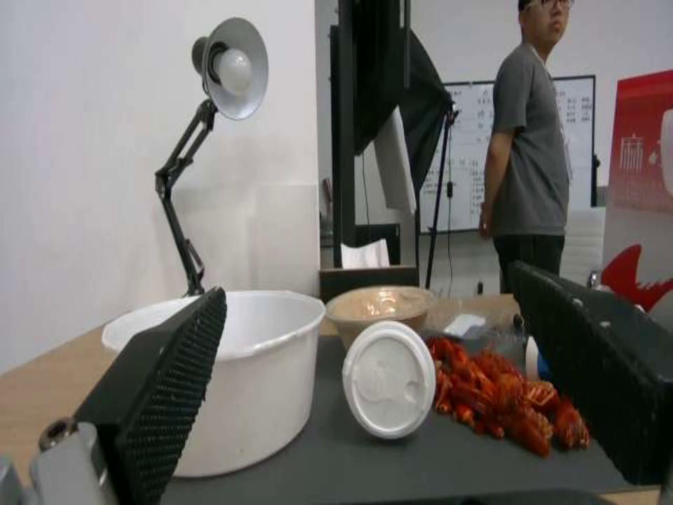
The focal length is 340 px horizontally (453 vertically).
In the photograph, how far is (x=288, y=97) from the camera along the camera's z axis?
0.816 meters

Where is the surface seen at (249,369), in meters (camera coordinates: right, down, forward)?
(-0.069, 0.068, 0.275)

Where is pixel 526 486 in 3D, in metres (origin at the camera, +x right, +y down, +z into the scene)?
(0.152, 0.135, 0.266)

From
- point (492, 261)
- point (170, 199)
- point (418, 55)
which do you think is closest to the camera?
point (170, 199)

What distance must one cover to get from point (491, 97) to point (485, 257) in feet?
3.327

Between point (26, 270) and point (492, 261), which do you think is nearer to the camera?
point (26, 270)

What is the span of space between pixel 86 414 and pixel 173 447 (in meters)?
0.020

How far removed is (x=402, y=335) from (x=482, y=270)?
2.971 m

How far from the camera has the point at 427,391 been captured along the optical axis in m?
0.308

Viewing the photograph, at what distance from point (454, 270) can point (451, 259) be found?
4.33 inches

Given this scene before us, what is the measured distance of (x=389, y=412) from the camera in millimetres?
315

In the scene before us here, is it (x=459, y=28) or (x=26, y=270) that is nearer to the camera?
(x=26, y=270)

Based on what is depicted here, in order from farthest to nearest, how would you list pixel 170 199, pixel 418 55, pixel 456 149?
pixel 456 149, pixel 418 55, pixel 170 199

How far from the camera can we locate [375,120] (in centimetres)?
100.4

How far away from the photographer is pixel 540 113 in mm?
1333

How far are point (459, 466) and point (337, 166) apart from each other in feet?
2.779

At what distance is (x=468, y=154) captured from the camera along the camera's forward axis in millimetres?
2654

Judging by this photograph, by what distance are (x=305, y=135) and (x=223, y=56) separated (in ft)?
0.966

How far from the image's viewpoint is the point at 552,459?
29.1 centimetres

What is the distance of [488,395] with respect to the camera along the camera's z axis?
1.139 feet

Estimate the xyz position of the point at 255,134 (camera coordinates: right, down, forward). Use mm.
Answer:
(-192, -224, 820)

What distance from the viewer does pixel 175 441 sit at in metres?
0.083

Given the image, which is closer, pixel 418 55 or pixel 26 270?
pixel 26 270
